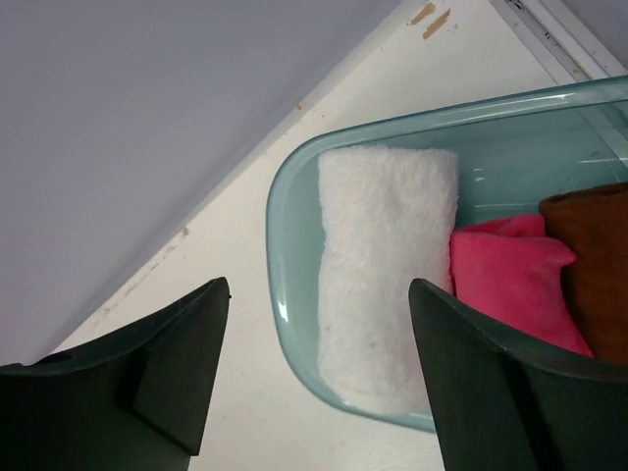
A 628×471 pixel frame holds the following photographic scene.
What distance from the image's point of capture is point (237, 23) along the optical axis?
1.057 ft

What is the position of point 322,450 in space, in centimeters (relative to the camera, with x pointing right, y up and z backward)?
(0.0, -24.4, -44.7)

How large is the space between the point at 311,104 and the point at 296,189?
137mm

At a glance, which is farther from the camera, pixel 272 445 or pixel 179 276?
pixel 179 276

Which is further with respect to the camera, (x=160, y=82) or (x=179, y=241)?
(x=179, y=241)

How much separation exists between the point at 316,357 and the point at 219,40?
0.975ft

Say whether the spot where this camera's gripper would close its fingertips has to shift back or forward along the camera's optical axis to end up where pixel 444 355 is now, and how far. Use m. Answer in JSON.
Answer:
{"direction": "back", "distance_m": 0.040}

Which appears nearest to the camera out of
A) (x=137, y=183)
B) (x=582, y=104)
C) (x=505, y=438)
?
(x=505, y=438)

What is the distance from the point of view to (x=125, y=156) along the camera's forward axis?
38.9cm

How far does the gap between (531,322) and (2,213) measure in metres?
0.472

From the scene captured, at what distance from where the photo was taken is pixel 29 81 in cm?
27.3

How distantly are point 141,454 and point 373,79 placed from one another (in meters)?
0.395

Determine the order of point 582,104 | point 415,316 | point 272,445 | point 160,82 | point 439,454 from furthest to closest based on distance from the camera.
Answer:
point 272,445 > point 439,454 > point 160,82 > point 582,104 > point 415,316

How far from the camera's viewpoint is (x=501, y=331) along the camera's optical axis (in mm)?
92

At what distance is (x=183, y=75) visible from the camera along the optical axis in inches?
13.37

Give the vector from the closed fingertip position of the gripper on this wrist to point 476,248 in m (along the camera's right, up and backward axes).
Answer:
(0.113, 0.013, -0.128)

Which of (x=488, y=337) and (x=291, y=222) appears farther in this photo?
(x=291, y=222)

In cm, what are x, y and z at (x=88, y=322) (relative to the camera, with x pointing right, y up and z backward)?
(-40.8, -14.1, -66.9)

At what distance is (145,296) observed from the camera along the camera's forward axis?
1.937 feet

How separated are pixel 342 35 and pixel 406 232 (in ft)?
0.786

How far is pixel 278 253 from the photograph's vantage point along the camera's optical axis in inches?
14.37

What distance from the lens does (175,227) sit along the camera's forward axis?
21.83 inches

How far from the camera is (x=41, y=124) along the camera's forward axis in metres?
0.307

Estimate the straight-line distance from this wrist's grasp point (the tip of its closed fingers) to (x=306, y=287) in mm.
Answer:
230

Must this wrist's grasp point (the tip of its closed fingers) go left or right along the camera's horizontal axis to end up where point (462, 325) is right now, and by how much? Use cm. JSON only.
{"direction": "right", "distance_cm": 3.6}

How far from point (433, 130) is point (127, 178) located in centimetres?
32.4

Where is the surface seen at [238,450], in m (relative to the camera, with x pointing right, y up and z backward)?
(-0.110, -0.278, -0.508)
